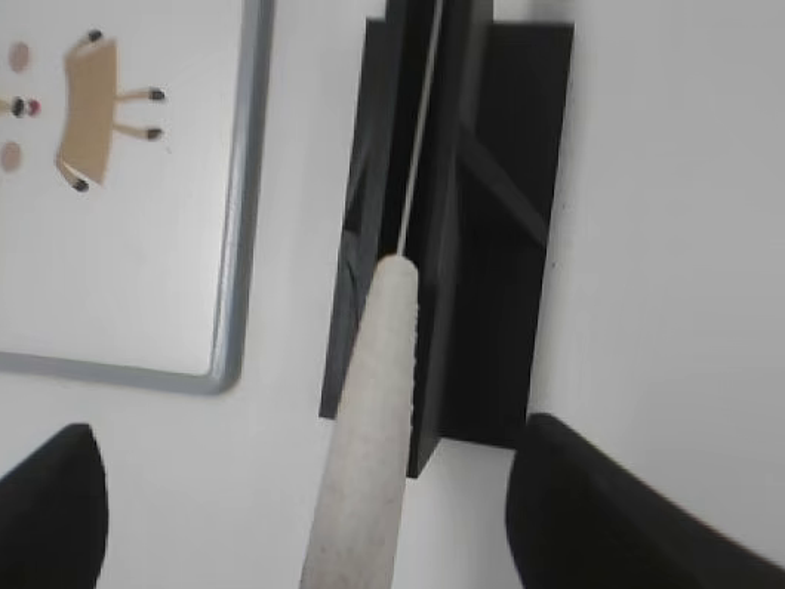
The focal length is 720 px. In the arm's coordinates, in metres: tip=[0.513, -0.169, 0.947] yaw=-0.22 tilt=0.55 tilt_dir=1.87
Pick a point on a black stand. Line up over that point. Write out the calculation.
Black stand: at (483, 240)
Spot straight below the gripper: (345, 458)
Error right in the picture ~ 0.024 m
Error up in the picture ~ 0.063 m
Picture right, in the arm's axes = (cos(yaw), sin(yaw)) = (cos(-0.22), sin(-0.22)) = (0.976, -0.218)
Picture up, in the arm's axes = (-sin(yaw), cos(yaw)) = (0.218, 0.976)
Move = error right * picture right + error up * picture up = 0.024 * (0.976, -0.218) + 0.063 * (0.218, 0.976) = (0.037, 0.056) m
Goal = tip + move = (0.513, -0.169) + (0.037, 0.056) = (0.550, -0.113) m
Length of the move = sqrt(0.037**2 + 0.056**2) = 0.067 m
Lined up already (within 0.02 m)? 0.067 >= 0.02, so no
